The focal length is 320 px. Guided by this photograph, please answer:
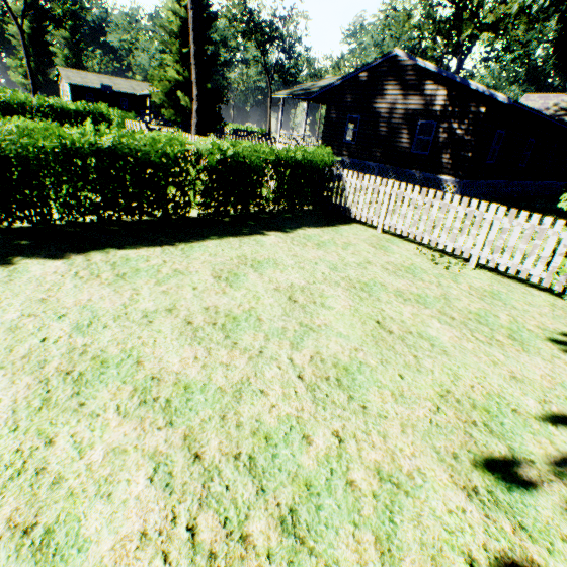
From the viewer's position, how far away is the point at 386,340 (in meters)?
4.08

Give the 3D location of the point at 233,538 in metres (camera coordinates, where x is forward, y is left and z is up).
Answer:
(2.02, 0.30, -1.52)

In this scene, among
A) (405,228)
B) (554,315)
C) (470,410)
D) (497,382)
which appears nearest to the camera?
(470,410)

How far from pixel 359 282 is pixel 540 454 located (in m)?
3.28

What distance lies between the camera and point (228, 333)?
12.6ft

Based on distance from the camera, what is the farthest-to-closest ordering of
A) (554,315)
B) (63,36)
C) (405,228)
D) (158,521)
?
(63,36) → (405,228) → (554,315) → (158,521)

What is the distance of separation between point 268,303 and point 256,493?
2602 mm

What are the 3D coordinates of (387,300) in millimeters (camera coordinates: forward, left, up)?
(5098, -1651, -252)

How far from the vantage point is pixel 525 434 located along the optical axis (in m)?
2.95

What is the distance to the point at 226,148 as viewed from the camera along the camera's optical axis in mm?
7344

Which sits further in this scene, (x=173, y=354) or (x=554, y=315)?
(x=554, y=315)

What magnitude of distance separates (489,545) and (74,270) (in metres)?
5.47

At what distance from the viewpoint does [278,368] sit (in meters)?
3.41

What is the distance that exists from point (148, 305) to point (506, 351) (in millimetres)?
4653

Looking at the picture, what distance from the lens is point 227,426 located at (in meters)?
2.71

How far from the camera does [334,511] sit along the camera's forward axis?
2.21 m

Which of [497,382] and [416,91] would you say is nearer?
[497,382]

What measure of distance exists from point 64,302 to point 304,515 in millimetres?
3634

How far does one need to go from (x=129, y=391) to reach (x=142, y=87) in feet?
226

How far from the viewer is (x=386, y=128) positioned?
1793cm

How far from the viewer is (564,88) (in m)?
74.4

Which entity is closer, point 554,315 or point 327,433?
point 327,433

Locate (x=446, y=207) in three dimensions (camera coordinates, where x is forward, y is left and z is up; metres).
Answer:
(7.14, -3.68, 1.74)
